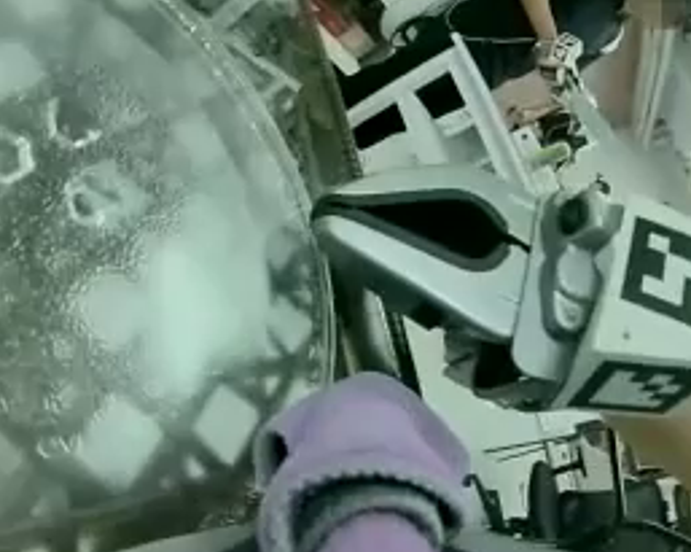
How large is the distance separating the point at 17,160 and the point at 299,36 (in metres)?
0.309

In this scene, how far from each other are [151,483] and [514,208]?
0.649ft

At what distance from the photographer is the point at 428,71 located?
1209 mm

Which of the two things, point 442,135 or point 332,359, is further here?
point 442,135

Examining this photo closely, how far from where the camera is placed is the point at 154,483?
0.102 metres

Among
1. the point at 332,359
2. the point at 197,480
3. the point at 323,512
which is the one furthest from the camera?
the point at 332,359

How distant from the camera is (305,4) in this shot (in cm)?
39.5

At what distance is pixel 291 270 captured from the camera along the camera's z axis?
0.201 m

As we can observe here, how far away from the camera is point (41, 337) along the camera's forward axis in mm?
93

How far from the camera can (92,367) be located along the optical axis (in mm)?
103

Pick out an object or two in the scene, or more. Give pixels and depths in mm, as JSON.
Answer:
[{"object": "cloth", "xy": [356, 502], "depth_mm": 68}]

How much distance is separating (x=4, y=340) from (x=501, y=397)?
0.205m

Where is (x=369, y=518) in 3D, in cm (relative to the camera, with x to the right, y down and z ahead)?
(0.5, 4.4, 6.7)

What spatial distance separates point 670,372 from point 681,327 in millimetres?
19

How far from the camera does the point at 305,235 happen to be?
221mm

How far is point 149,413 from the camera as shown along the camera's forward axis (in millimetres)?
112

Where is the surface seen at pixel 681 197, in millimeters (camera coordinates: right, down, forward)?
(4028, -1029, 4097)

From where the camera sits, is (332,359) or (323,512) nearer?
(323,512)
